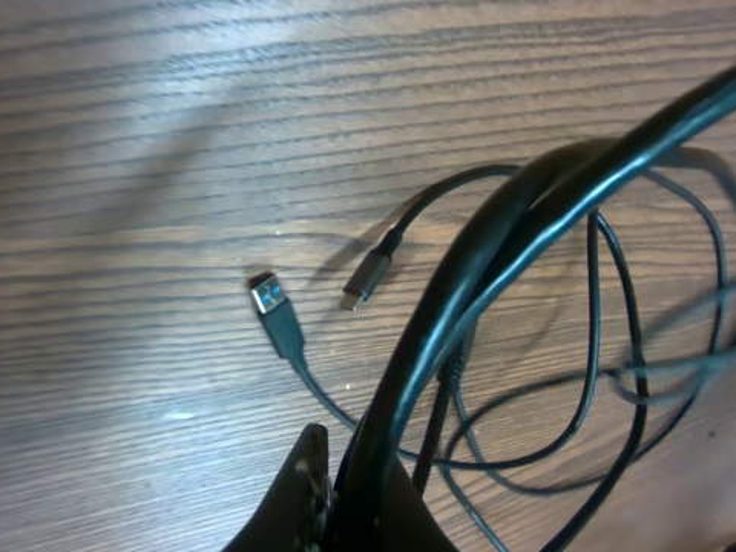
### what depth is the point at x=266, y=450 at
23.8 cm

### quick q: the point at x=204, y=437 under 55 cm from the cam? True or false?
true

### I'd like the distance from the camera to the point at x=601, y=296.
30.8 cm

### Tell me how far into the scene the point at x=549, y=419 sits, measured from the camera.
32.5 cm

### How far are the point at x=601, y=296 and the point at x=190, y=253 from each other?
24.2 cm

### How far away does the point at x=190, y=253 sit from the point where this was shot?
19.3 cm

